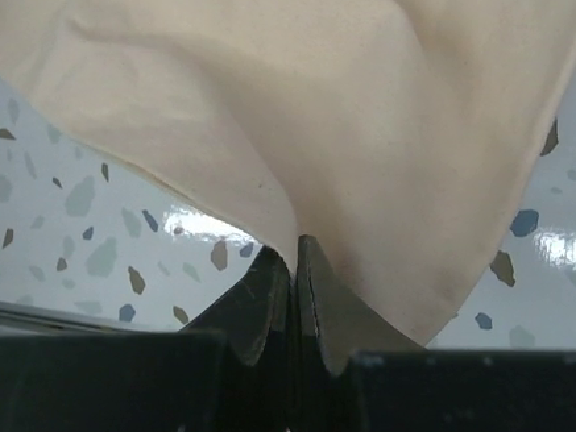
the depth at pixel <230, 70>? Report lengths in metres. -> 0.220 m
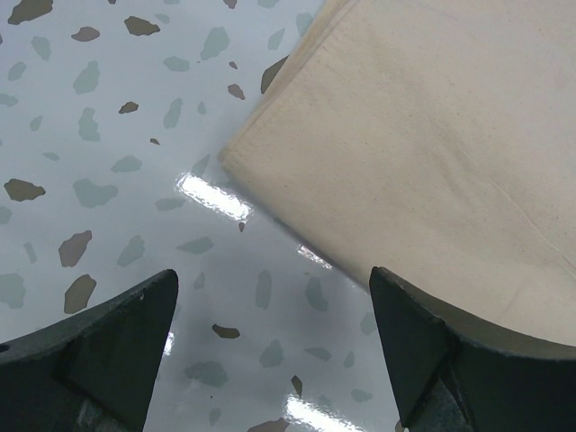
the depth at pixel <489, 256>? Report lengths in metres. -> 0.182 m
